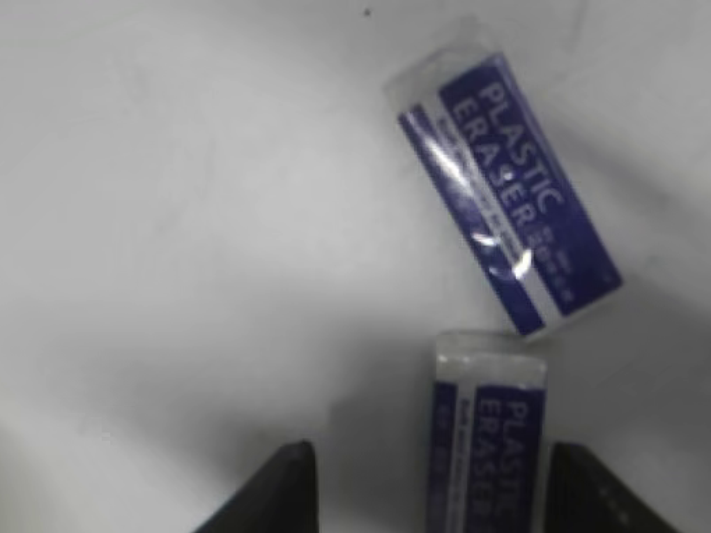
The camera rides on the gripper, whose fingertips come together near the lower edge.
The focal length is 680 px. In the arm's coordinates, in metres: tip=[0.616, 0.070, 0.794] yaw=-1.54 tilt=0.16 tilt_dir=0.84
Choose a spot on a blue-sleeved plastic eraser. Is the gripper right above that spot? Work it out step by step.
Blue-sleeved plastic eraser: pixel (484, 482)
Where the gripper would land: (433, 492)
Offset right in the image ≈ 0.009 m
Offset up in the image ≈ 0.003 m
Image right, in the arm's axes = (cos(yaw), sin(yaw)) = (cos(-1.54), sin(-1.54)) = (0.031, -1.000)
Image up, in the arm's axes = (-sin(yaw), cos(yaw)) = (1.000, 0.031)
Move = offset right * image right + offset up * image up = 0.009 * (0.031, -1.000) + 0.003 * (1.000, 0.031) = (0.003, -0.009) m
New position = tip + move = (0.616, 0.070) + (0.003, -0.009) = (0.619, 0.061) m
Distance to move = sqrt(0.003^2 + (-0.009)^2) = 0.009 m
Lined up (within 0.02 m)? 0.009 < 0.02, so yes
